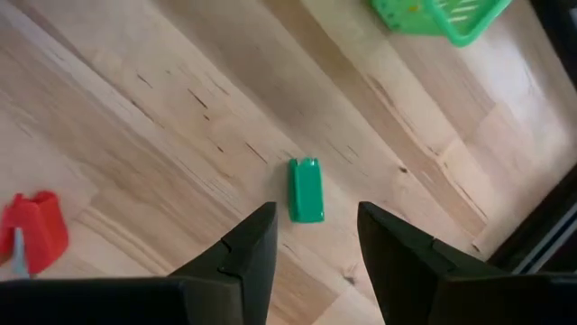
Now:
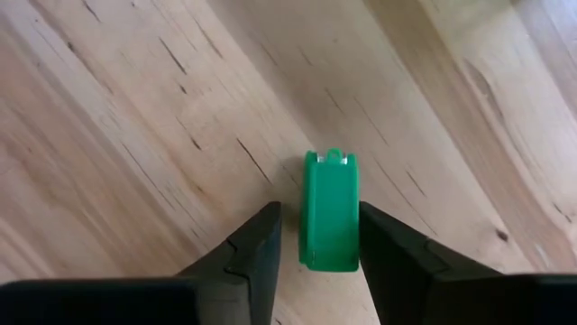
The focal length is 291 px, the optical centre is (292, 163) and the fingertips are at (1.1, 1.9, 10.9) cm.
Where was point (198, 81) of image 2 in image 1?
[216, 112]
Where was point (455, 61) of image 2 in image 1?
[362, 76]
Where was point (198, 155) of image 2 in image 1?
[223, 156]
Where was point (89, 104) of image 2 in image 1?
[151, 137]
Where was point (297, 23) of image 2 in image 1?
[269, 69]
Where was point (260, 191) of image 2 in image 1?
[264, 173]
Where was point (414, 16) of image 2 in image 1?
[334, 54]
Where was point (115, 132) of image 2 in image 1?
[170, 150]
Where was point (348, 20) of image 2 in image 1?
[298, 62]
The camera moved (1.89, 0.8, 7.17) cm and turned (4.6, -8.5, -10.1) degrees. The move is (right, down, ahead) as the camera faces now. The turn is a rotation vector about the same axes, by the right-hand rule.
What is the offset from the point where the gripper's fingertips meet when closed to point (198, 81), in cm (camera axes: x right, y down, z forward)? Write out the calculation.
In image 1: (216, 112)
Lens distortion: small
With the camera's turn undone = (216, 112) rotated by (-4.6, 8.5, 10.1) degrees = (269, 128)
Disparity in x = 269 - 198 = 71 px
Pixels from centre = 269 - 292 = -23 px
Depth = (focal length * move right - pixels from centre * move ahead) / disparity = (291 * 1.89 - (-23) * 7.17) / 71 = (549.99 - (-164.91)) / 71 = 714.9 / 71 = 10.1 cm
Right of the camera = (x - centre x) * depth / focal length = (198 - 292) * 10.1 / 291 = -3.3 cm
Down from the camera = (y - centre y) * depth / focal length = (81 - 163) * 10.1 / 291 = -2.8 cm
Offset = (right, down, depth) - fingertips = (-3.3, -2.8, 10.1) - (1.1, 1.9, 10.9) = (-4.4, -4.7, -0.8) cm
Would the fingertips close on that exact spot? no
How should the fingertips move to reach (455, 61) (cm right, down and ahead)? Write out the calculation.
In image 1: (362, 76)
Lens distortion: small
With the camera's turn undone = (362, 76) rotated by (-4.6, 8.5, 10.1) degrees = (421, 115)
Disparity in y = 115 - 61 = 54 px
Pixels from centre = 115 - 163 = -48 px
Depth = (focal length * move down - pixels from centre * move ahead) / disparity = (291 * 0.8 - (-48) * 7.17) / 54 = (232.8 - (-344.16)) / 54 = 576.96 / 54 = 10.7 cm
Right of the camera = (x - centre x) * depth / focal length = (455 - 292) * 10.7 / 291 = 6.0 cm
Down from the camera = (y - centre y) * depth / focal length = (61 - 163) * 10.7 / 291 = -3.8 cm
Offset = (right, down, depth) - fingertips = (6.0, -3.8, 10.7) - (1.1, 1.9, 10.9) = (4.9, -5.7, -0.2) cm
Would the fingertips close on that exact spot? no
